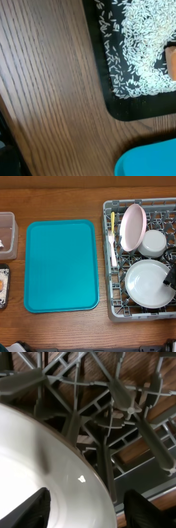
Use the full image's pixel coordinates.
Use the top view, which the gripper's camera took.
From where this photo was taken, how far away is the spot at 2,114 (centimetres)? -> 29.0 centimetres
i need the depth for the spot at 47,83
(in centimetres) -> 26.4 centimetres
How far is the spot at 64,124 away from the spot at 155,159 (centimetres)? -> 15.3 centimetres
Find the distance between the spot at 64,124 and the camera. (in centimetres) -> 28.9 centimetres
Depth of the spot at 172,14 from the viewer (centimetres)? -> 21.3 centimetres
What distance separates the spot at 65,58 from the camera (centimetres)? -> 24.8 centimetres
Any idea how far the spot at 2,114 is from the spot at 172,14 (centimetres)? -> 25.4 centimetres
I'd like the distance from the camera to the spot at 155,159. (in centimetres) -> 30.4 centimetres
